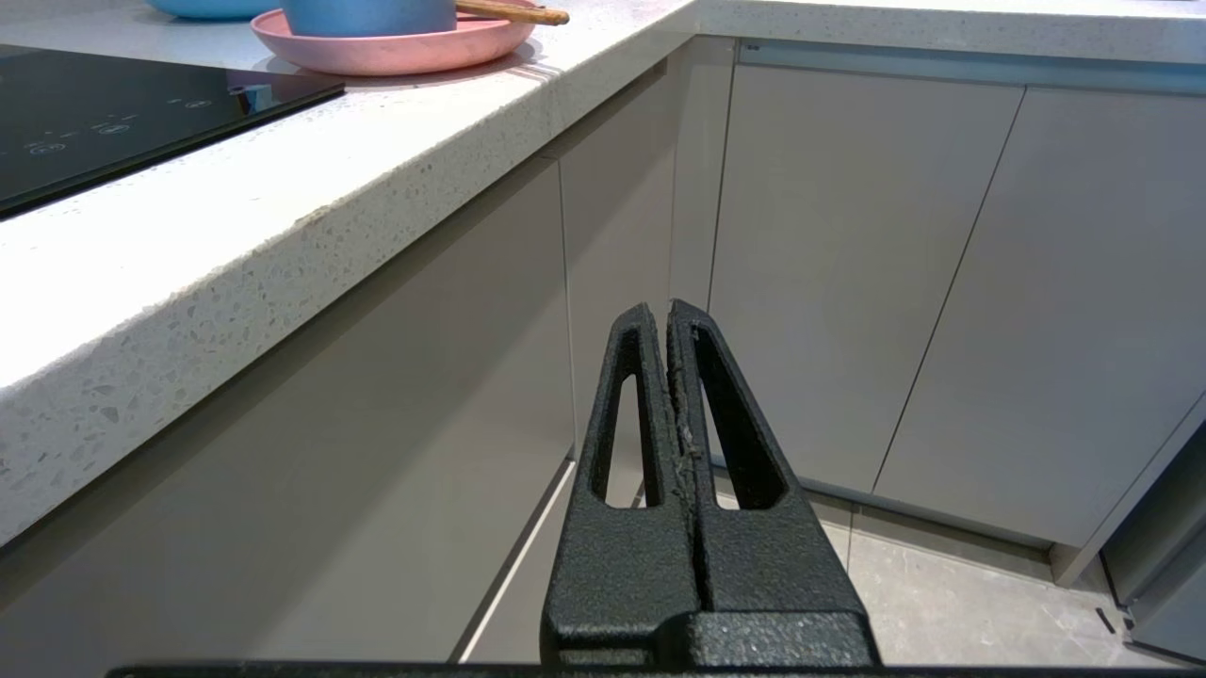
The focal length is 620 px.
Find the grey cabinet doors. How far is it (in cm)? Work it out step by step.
Pixel: (848, 283)
Edges: (714, 264), (948, 290)
Span in the image = sqrt((948 - 714)^2 + (290 - 264)^2) = 235 px
Actual span: about 30.7 cm
Depth = focal length * actual span / span in the image = 620 * 30.7 / 235 = 81.0 cm
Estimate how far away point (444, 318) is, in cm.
38.6
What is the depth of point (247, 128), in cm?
32.1
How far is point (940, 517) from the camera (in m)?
1.05
